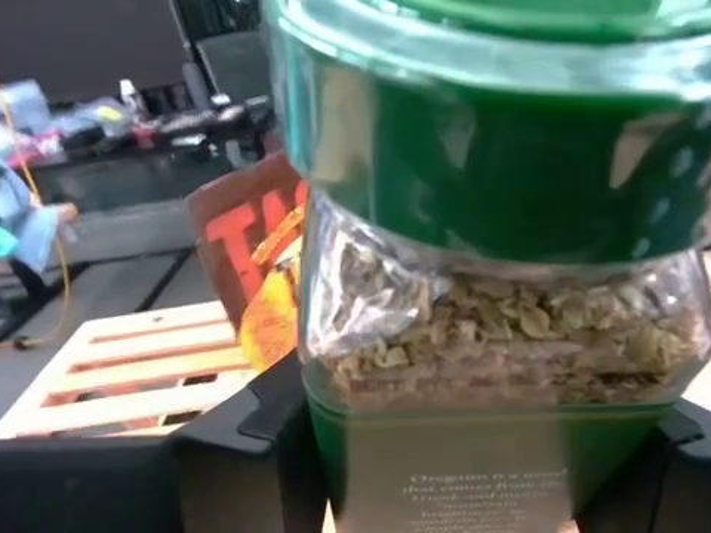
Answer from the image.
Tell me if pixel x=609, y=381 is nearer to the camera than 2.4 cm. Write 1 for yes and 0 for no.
0
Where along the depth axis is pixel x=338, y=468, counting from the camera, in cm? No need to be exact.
7 cm.
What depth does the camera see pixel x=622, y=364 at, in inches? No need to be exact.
2 in.
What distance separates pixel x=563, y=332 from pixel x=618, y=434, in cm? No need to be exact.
2 cm.
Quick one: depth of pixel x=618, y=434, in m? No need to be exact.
0.06 m.
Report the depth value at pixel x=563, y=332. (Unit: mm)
57 mm.
